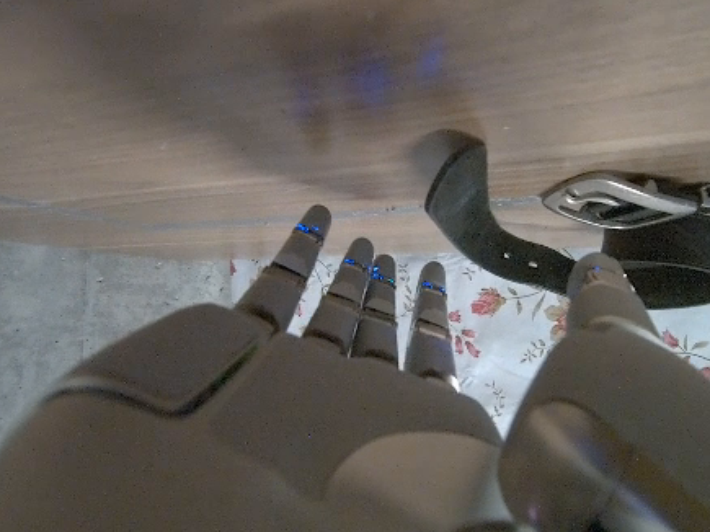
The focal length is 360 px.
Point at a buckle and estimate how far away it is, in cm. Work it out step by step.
Pixel: (598, 199)
Edge pixels: (548, 191), (688, 215)
Apparent size = sqrt((688 - 548)**2 + (215 - 191)**2) = 142 px
Real size ~ 7.3 cm
Distance from the camera = focal length * real size / apparent size = 360 * 7.3 / 142 = 18.5 cm
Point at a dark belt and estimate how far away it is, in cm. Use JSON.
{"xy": [681, 250], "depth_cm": 23.3}
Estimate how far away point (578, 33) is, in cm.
8.7
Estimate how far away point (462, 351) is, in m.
0.522
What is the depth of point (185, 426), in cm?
5.6
